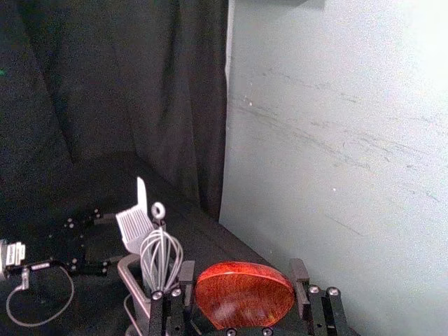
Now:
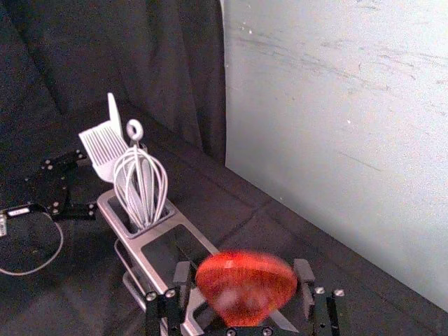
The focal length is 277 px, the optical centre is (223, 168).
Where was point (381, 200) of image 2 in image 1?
[364, 263]
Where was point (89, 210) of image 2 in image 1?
[102, 267]
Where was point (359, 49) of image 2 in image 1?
[343, 131]
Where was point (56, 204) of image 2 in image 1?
[74, 260]
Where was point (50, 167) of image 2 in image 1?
[71, 225]
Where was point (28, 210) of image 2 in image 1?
[48, 265]
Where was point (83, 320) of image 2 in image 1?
out of view
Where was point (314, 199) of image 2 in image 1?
[302, 256]
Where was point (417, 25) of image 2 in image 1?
[388, 120]
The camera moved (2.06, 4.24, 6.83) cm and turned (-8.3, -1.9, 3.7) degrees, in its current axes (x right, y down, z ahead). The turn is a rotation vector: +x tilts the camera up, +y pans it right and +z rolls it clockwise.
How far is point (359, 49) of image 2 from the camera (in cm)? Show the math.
Match in image 1: (343, 131)
Lens distortion: small
Without the rotation = (343, 131) rotated by (8.3, 1.9, -3.7) degrees = (354, 80)
Shift in y = 80 - 49 = 31 px
Pixels from centre = 80 - 168 = -88 px
Depth = (focal length * move down - pixels from centre * move ahead) / shift = (277 * 4.24 - (-88) * 6.83) / 31 = (1174.48 - (-601.04)) / 31 = 1775.52 / 31 = 57.3 cm
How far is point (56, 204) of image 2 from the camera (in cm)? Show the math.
Match in image 1: (74, 260)
Lens distortion: small
Without the rotation = (74, 260) rotated by (8.3, 1.9, -3.7) degrees = (96, 225)
Shift in x = 96 - 56 = 40 px
Pixels from centre = 96 - 223 = -127 px
Depth = (focal length * move right - pixels from centre * move ahead) / shift = (277 * 2.06 - (-127) * 6.83) / 40 = (570.62 - (-867.41)) / 40 = 1438.03 / 40 = 36.0 cm
